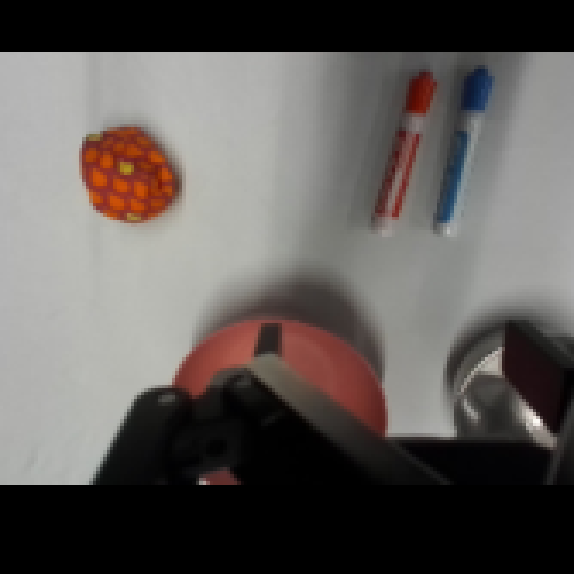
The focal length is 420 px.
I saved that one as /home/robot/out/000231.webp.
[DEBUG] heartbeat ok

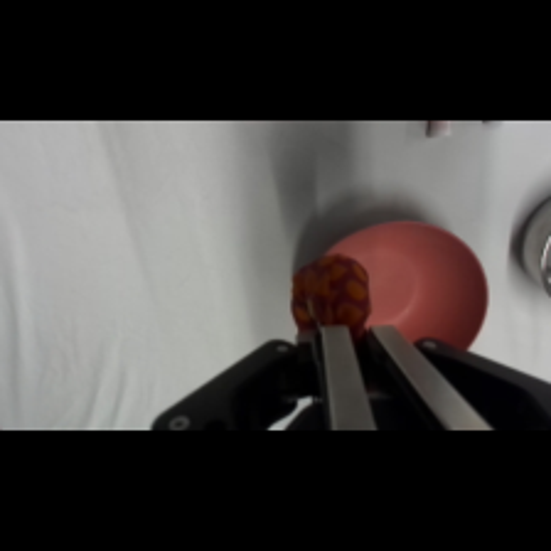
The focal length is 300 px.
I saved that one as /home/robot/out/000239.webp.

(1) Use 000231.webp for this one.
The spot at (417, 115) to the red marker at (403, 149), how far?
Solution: ~26 mm
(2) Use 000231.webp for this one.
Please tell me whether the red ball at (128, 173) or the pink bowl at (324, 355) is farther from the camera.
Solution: the pink bowl
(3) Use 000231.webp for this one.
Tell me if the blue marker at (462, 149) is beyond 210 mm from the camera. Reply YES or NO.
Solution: YES
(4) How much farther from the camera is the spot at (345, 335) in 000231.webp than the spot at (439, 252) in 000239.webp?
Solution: 83 mm
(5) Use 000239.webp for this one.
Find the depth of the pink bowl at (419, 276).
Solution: ~318 mm
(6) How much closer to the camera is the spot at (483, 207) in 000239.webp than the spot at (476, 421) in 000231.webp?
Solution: 70 mm
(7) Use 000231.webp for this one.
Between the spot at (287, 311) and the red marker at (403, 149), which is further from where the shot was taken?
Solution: the spot at (287, 311)
